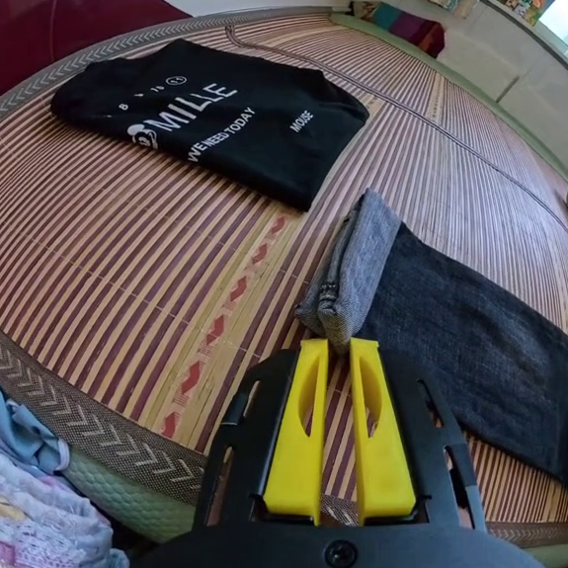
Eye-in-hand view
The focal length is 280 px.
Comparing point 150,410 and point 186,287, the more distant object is point 186,287.
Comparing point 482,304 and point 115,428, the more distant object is point 482,304.
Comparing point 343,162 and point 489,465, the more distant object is point 343,162.
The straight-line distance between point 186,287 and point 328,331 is 6 in.
